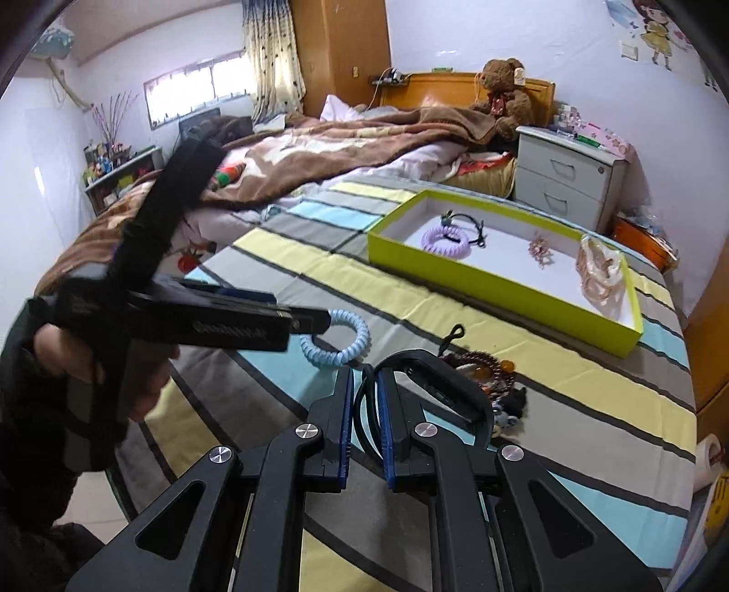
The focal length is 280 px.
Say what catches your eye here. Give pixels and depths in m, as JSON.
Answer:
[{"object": "black headband", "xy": [437, 383], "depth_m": 0.123}]

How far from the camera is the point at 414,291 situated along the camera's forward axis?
0.249m

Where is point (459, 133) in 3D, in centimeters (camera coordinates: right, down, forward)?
(37.3, -66.4, 88.6)

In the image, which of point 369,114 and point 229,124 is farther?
point 229,124

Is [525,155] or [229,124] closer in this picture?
[525,155]

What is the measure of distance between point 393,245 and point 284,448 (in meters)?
0.211

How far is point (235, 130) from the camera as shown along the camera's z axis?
1905 millimetres

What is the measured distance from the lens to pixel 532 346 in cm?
19.0

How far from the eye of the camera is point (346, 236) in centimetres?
33.0

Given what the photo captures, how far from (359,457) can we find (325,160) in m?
0.811

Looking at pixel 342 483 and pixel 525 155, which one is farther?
pixel 525 155

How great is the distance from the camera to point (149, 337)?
93 mm

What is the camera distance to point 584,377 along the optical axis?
0.529ft

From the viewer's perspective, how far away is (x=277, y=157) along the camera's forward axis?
0.900 meters

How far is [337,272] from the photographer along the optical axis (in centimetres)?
27.7

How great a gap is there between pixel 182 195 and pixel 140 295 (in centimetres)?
4.9

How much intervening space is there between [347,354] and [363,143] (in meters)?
1.109

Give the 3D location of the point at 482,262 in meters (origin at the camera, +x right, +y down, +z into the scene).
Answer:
(0.124, -0.045, 0.270)
